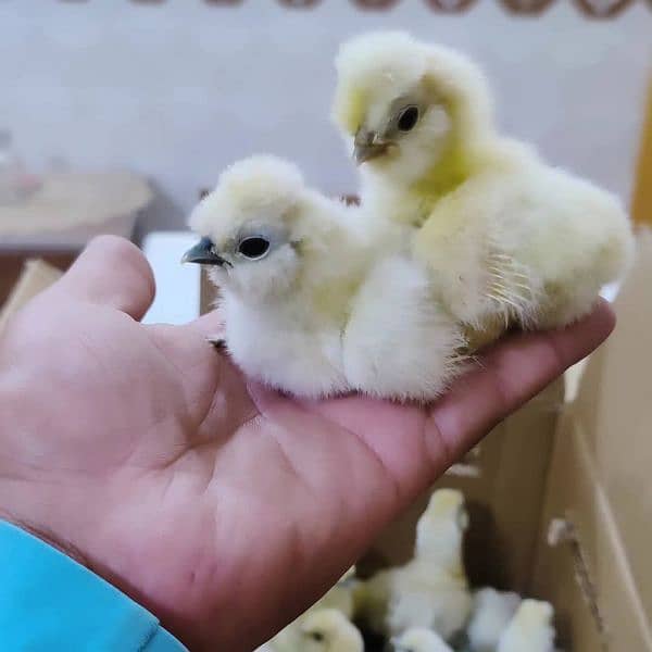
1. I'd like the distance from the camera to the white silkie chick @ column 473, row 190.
Around 346 millimetres
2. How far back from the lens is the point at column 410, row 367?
Around 343 millimetres
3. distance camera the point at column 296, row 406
Around 373 millimetres
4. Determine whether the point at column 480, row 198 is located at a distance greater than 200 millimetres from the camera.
Yep
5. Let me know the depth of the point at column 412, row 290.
Around 340 millimetres
